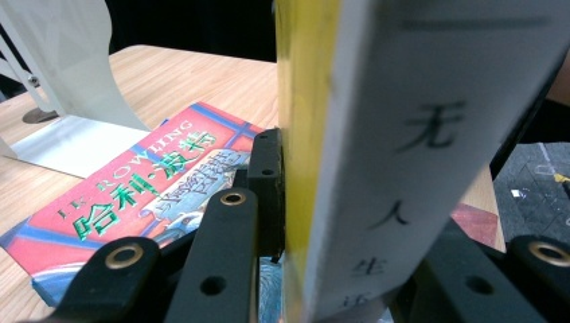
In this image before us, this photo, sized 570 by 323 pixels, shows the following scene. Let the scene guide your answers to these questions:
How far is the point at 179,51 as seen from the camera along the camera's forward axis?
1.752 ft

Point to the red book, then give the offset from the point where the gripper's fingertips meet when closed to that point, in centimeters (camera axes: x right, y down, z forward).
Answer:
[147, 182], offset (-10.3, 1.2, 8.5)

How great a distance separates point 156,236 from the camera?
0.17 metres

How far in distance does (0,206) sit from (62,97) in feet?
0.50

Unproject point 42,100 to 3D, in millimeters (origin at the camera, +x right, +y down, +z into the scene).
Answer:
(-286, -72, 341)

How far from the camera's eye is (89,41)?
279 mm

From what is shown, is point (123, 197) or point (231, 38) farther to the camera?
point (231, 38)

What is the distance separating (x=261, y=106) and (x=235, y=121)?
13.6cm

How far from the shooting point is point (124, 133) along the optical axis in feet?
1.09

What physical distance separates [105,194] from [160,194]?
0.118 feet

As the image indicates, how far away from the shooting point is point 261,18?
1214 millimetres

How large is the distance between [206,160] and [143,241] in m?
0.15

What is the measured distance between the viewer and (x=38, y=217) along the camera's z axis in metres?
0.18

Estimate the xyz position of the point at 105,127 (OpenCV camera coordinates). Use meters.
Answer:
(-0.213, -0.041, 0.344)

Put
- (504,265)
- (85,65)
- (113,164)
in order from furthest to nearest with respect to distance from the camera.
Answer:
(85,65)
(113,164)
(504,265)

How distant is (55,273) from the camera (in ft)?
0.50

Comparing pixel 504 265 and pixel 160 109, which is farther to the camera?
pixel 160 109

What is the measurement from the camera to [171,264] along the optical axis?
2.76 inches
